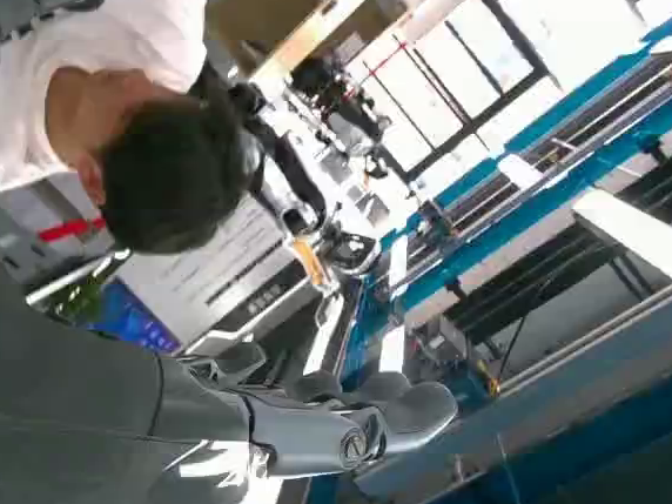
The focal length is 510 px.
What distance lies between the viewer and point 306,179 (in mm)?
1988

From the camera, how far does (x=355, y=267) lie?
2.202m

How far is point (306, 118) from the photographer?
4.424 metres

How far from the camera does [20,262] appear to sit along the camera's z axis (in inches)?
53.54
